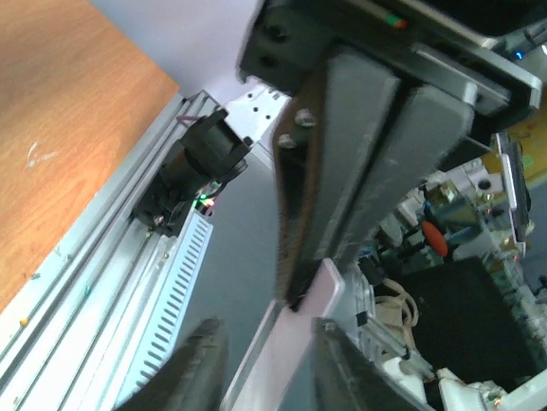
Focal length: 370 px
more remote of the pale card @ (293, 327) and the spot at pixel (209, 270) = spot at pixel (209, 270)
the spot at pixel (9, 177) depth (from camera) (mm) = 379
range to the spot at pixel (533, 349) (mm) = 1161
